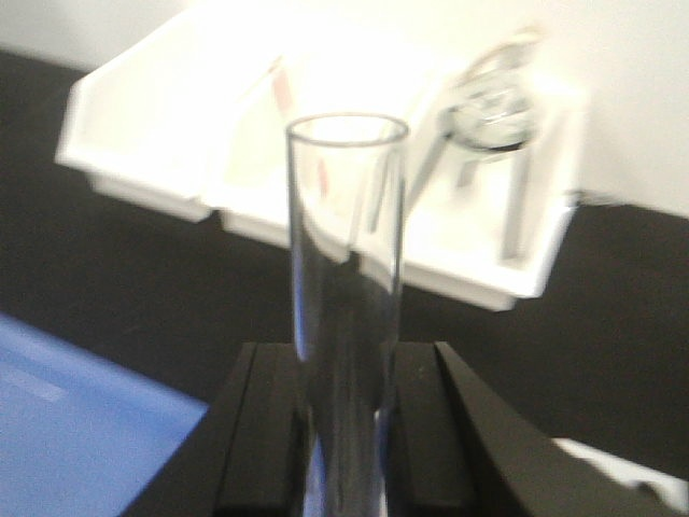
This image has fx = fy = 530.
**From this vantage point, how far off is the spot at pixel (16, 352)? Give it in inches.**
Approximately 16.3 inches

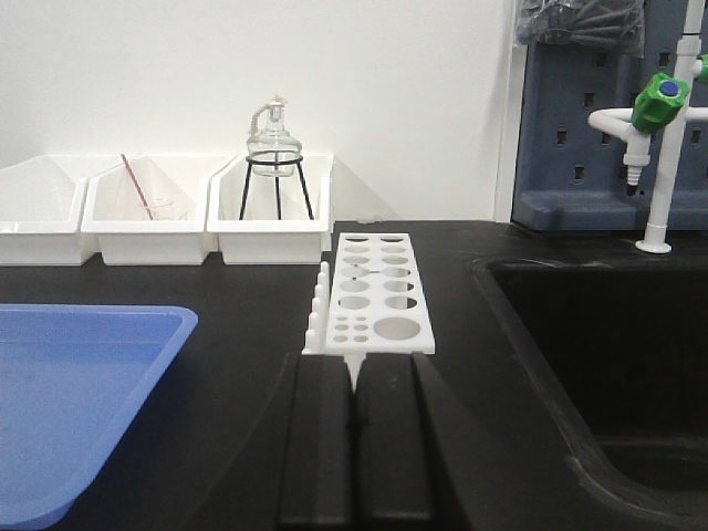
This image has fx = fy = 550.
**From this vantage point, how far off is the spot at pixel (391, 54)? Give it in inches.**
Approximately 33.4 inches

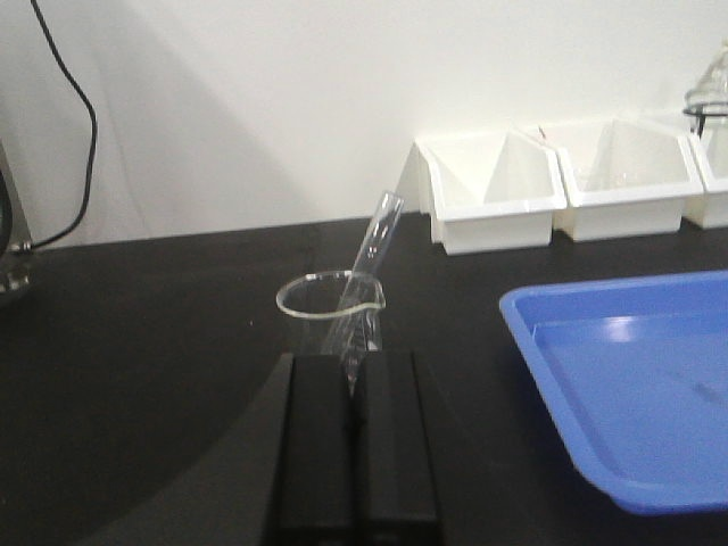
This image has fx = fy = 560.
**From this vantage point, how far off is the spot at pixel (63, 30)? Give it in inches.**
Approximately 32.6 inches

